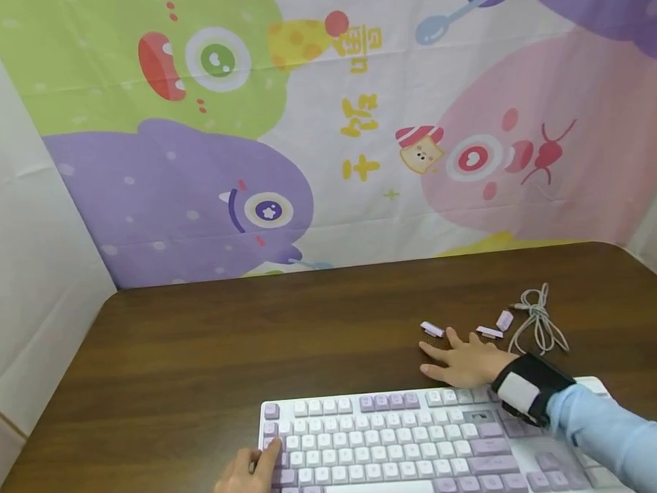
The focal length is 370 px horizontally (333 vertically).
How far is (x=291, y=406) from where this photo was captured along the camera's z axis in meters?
0.475

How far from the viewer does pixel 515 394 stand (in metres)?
0.375

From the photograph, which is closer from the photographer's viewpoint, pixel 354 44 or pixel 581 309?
pixel 354 44

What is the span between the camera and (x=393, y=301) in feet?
2.091

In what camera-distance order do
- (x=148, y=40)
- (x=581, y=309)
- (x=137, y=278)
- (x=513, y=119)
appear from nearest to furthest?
(x=148, y=40), (x=513, y=119), (x=581, y=309), (x=137, y=278)

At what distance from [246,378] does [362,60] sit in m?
0.515

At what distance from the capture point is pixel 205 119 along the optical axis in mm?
506

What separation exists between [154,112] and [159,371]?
1.386ft

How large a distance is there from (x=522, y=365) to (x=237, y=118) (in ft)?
1.589

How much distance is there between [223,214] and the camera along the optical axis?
0.619 meters

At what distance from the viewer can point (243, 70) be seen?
0.469 meters

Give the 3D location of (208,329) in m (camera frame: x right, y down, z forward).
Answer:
(-0.207, 0.157, 0.625)

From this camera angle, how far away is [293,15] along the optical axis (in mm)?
437

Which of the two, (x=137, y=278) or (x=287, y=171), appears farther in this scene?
(x=137, y=278)

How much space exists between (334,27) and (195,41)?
173 mm

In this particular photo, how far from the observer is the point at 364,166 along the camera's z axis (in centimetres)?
58.7

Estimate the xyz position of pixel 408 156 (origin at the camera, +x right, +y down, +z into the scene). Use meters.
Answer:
(0.125, -0.157, 0.585)

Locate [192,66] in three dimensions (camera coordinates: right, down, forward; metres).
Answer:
(-0.174, -0.255, 0.459)

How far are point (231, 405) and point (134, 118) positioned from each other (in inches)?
18.17

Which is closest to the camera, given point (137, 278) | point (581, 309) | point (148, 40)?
point (148, 40)

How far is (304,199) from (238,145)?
0.145 metres

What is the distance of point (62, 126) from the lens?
1.630ft

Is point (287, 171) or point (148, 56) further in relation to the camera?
point (287, 171)
